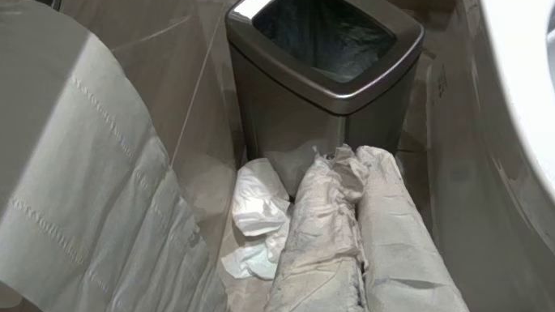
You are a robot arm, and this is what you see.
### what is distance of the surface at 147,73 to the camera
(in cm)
Around 52.0 cm

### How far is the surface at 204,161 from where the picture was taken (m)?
Around 0.739 m

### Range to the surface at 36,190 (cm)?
Around 18.2 cm

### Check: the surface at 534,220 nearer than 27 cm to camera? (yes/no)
No

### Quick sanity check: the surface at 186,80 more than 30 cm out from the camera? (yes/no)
Yes

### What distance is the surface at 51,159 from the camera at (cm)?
Around 18.8 cm

